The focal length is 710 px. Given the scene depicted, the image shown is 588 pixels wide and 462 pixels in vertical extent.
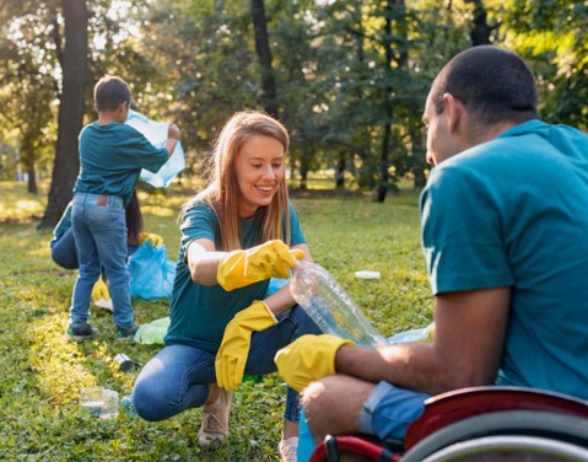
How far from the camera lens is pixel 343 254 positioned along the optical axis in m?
8.45

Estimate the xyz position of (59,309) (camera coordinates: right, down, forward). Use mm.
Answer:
(-2024, 673, 6035)

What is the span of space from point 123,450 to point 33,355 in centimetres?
175

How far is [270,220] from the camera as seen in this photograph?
10.0 feet

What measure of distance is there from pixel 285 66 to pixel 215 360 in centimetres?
2054

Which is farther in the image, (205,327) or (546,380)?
(205,327)

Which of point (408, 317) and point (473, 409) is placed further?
point (408, 317)

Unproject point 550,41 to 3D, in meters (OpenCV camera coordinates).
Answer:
(4.11, -3.04, 11.53)

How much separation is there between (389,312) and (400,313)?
89 mm

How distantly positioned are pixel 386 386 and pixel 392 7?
619 inches

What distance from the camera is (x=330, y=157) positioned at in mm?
25483

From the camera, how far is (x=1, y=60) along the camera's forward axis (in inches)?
723

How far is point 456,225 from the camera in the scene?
1.56 m

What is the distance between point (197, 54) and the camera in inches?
862

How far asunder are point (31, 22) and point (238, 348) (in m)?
17.7

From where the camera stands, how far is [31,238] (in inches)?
506

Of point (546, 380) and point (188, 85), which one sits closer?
point (546, 380)

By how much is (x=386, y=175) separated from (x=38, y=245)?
9.20 meters

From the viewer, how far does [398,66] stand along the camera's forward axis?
17.6m

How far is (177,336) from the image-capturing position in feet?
9.86

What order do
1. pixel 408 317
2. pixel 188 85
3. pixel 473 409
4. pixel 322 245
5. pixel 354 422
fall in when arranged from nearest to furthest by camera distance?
pixel 473 409 < pixel 354 422 < pixel 408 317 < pixel 322 245 < pixel 188 85

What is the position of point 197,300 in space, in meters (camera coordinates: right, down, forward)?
(-0.41, 0.29, 2.97)

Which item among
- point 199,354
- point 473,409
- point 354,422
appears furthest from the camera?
point 199,354
